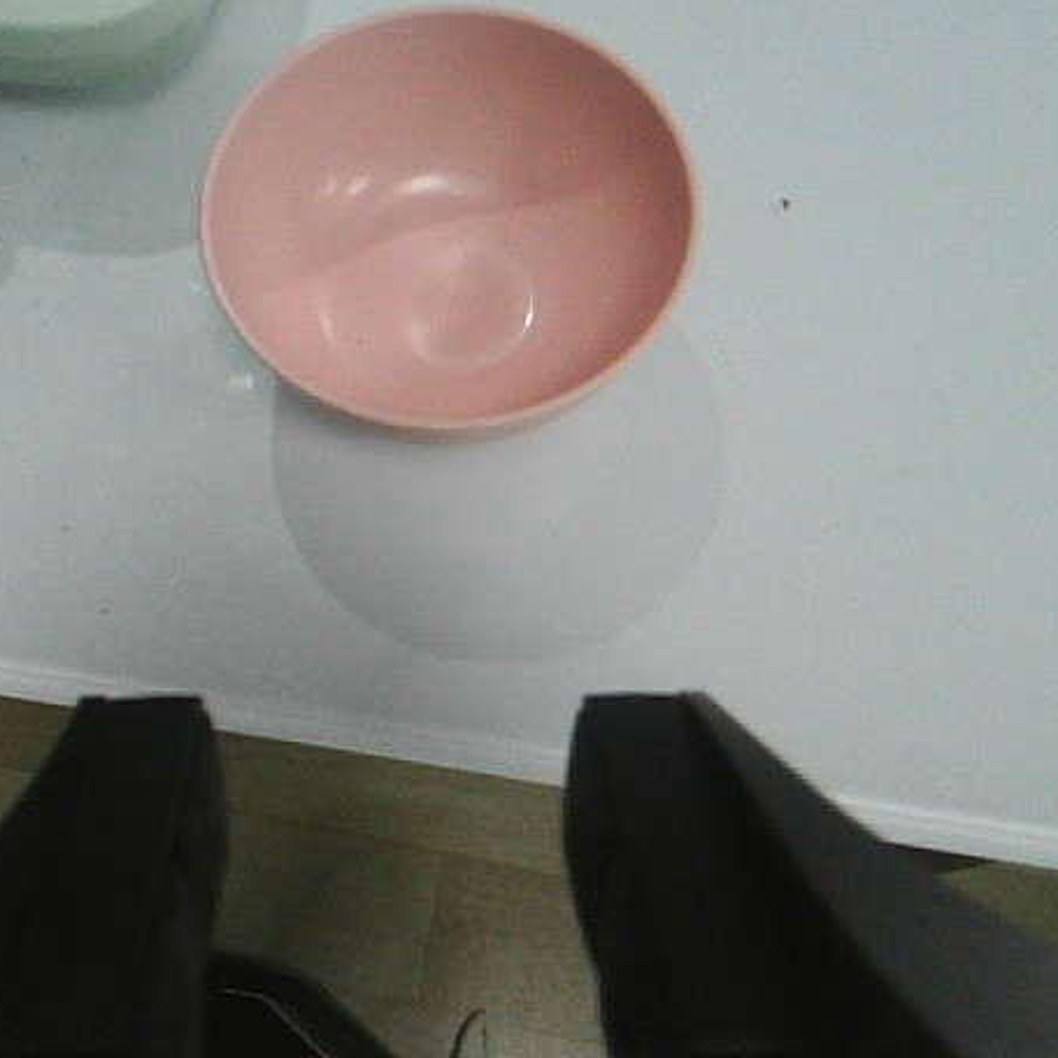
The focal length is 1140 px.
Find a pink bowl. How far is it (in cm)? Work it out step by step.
Position in the image: (449, 210)
Edge pixels: (303, 51), (592, 382)
Size in pixels = sqrt((592 - 303)^2 + (382 - 51)^2) = 439 px
Real size ≈ 12.9 cm
Distance from the camera = focal length * real size / size in pixels = 1140 * 12.9 / 439 = 33.5 cm
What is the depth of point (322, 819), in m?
1.01
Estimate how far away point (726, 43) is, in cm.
39.4
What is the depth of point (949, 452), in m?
0.34
